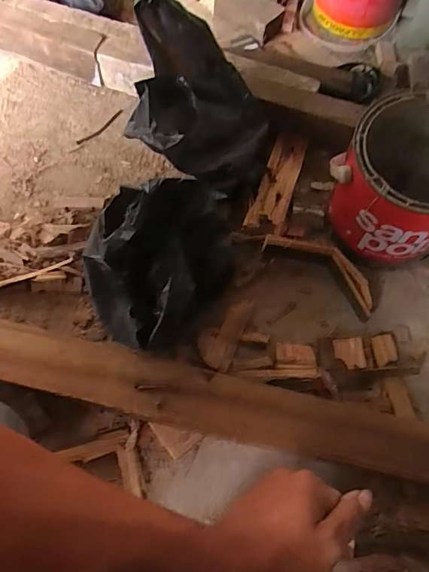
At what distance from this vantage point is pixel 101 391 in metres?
0.433

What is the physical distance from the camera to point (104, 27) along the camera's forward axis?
2.093ft

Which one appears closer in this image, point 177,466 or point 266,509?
point 266,509

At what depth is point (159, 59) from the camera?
0.518m

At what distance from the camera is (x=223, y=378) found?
435 millimetres

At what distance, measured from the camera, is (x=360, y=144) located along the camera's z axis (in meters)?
0.443

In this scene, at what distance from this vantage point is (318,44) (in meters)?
0.740

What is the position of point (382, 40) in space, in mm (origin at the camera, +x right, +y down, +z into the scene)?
(296, -433, 742)

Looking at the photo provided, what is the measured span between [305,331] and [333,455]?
149 millimetres

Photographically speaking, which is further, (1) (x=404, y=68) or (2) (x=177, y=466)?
(1) (x=404, y=68)

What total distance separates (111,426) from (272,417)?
0.574ft

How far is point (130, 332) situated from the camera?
0.450 m

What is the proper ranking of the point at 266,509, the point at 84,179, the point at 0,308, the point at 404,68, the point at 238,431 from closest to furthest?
the point at 266,509, the point at 238,431, the point at 0,308, the point at 84,179, the point at 404,68

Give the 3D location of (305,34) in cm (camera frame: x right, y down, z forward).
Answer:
(15.9, -43.7, 73.1)

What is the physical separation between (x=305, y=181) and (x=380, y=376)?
0.287m

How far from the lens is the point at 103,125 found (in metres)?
0.639

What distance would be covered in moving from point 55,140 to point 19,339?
32.2cm

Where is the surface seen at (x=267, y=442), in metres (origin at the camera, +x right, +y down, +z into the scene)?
(0.053, 0.157, 0.422)

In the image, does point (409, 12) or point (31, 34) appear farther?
point (409, 12)

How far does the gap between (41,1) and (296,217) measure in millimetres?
516

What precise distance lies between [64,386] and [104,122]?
40.9 centimetres

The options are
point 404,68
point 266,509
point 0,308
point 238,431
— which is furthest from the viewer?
point 404,68

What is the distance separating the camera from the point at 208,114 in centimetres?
49.3
